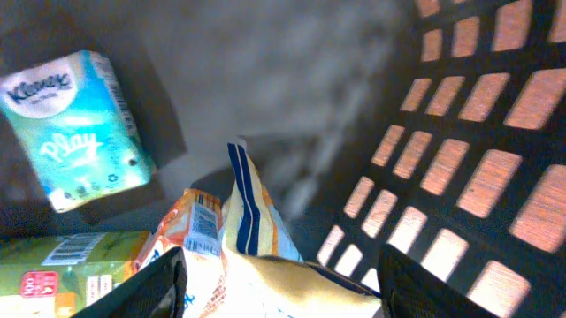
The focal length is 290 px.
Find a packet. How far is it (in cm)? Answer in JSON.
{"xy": [64, 107], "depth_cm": 15.1}
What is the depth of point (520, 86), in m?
0.106
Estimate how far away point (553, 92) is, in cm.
9.5
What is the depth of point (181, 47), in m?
0.175
